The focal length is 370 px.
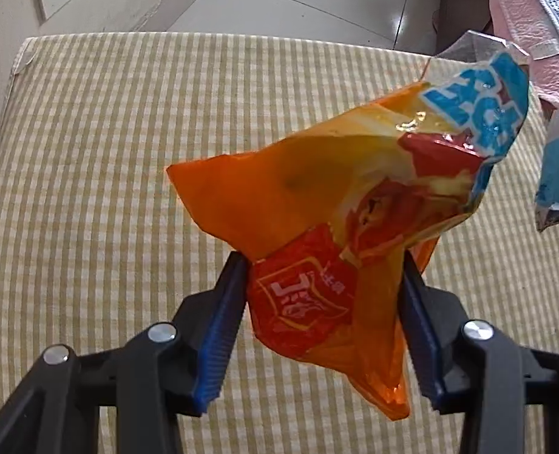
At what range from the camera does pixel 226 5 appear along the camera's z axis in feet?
3.00

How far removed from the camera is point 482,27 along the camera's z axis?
0.62 m

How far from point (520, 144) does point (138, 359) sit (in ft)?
1.24

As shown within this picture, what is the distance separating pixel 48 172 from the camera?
0.23 meters

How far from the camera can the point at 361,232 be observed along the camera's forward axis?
10.0 cm

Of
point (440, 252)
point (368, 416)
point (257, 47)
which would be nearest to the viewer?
point (368, 416)

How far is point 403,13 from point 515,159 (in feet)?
3.25

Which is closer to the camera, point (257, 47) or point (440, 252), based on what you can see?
point (440, 252)

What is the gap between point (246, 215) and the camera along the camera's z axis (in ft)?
0.36

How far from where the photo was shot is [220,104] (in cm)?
26.8

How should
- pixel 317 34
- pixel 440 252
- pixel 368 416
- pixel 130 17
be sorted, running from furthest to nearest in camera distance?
1. pixel 317 34
2. pixel 130 17
3. pixel 440 252
4. pixel 368 416

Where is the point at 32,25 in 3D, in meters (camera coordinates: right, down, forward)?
(-0.397, -0.285, 0.422)

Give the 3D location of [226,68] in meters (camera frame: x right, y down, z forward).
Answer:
(-0.045, -0.126, 0.281)

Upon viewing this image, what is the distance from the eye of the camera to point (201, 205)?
0.12 meters

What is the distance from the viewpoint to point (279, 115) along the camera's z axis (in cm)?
27.4

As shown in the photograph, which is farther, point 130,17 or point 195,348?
point 130,17

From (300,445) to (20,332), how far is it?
18.3 centimetres

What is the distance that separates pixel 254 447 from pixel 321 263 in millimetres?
153

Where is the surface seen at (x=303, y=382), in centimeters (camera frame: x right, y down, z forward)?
(1.2, 9.5, 21.2)

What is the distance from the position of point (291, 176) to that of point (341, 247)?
0.079ft

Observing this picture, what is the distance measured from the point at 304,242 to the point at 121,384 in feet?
0.21

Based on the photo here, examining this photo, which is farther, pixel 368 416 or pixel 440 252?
pixel 440 252

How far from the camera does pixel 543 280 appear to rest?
10.28 inches
